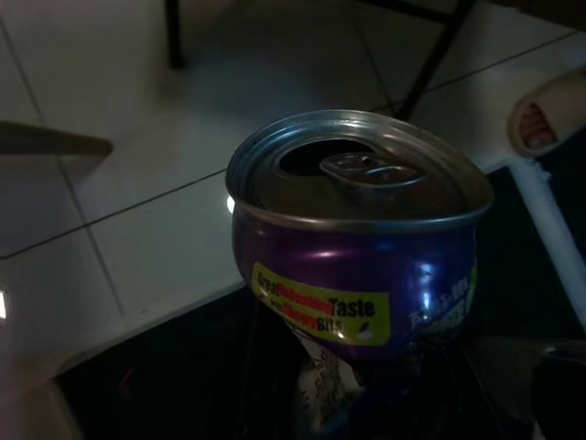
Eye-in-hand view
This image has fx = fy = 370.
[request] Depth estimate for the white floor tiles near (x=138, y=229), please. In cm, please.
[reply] About 64 centimetres.
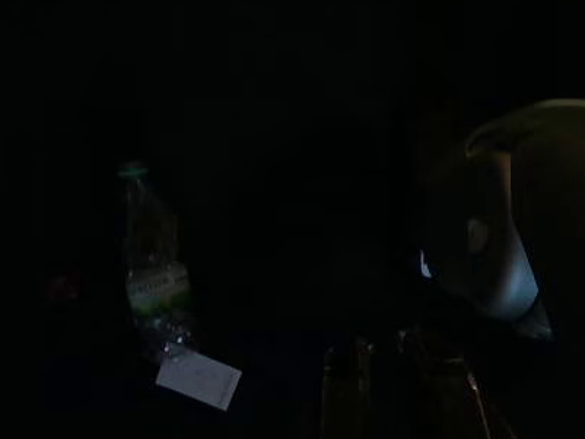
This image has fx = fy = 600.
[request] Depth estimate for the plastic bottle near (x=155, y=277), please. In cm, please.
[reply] About 55 centimetres.
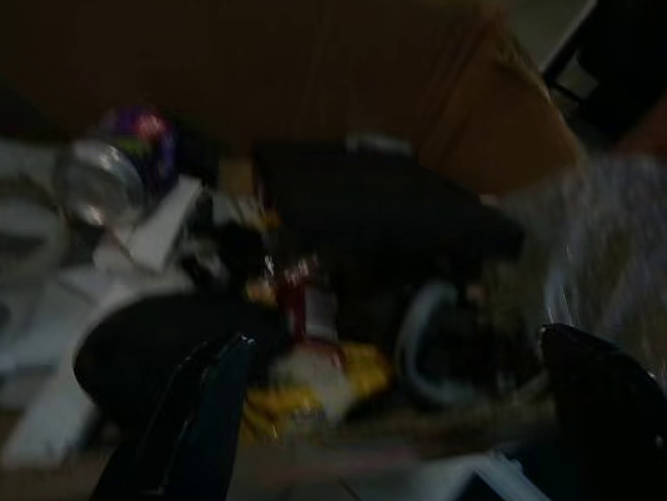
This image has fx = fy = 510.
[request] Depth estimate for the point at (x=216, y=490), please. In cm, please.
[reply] About 8 centimetres.
